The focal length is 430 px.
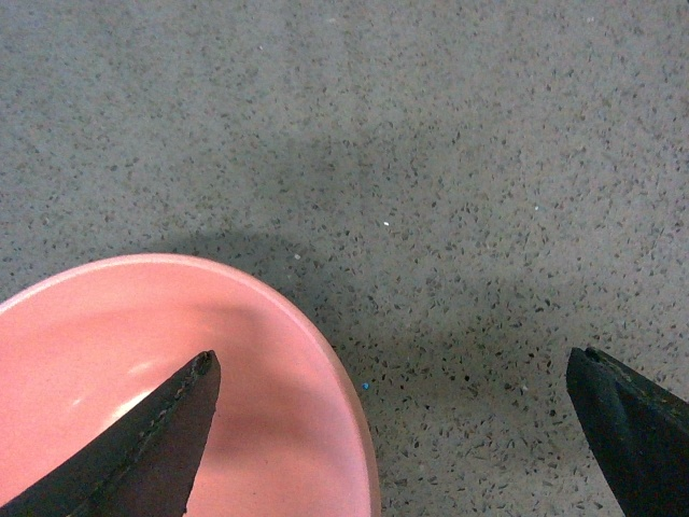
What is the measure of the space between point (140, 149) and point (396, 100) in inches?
5.22

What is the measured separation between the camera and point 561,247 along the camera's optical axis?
0.174 metres

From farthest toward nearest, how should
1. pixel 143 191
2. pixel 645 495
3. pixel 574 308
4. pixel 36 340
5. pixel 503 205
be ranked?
pixel 143 191 → pixel 503 205 → pixel 574 308 → pixel 36 340 → pixel 645 495

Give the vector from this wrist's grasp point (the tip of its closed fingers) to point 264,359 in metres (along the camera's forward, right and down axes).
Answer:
(0.043, -0.035, 0.009)

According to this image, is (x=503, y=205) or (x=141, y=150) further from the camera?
(x=141, y=150)

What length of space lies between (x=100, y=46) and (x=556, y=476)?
315 millimetres

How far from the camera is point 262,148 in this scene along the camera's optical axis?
21.0cm

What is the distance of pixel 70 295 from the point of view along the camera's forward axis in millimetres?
129

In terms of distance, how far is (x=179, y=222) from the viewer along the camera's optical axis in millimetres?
199

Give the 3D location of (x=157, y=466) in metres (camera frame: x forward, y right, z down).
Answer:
(0.074, -0.033, 0.035)

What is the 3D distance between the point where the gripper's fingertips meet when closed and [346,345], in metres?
0.069

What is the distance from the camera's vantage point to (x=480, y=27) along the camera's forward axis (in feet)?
0.738

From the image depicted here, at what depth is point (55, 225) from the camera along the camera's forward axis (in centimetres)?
20.6

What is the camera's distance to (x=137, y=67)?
0.242 m

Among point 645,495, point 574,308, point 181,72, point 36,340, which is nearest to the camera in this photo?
point 645,495

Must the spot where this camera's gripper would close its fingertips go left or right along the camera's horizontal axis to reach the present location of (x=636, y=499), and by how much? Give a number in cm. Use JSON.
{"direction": "right", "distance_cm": 4.8}

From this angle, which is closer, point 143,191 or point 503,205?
point 503,205

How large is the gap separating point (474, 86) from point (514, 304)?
112mm

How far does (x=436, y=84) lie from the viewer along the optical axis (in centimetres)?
21.3

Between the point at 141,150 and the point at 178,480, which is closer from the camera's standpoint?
the point at 178,480

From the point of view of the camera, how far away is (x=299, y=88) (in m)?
0.222

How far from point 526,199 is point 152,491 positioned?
0.560 ft

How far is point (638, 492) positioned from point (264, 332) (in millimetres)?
98

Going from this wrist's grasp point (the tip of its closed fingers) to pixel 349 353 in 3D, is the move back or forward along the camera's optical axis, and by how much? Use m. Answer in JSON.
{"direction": "forward", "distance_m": 0.066}

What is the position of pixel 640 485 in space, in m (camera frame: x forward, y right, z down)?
(0.080, 0.055, 0.042)

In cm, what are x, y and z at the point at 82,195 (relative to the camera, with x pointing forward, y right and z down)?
(21.2, -13.1, -3.4)

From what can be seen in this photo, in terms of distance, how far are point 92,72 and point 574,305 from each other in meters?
0.278
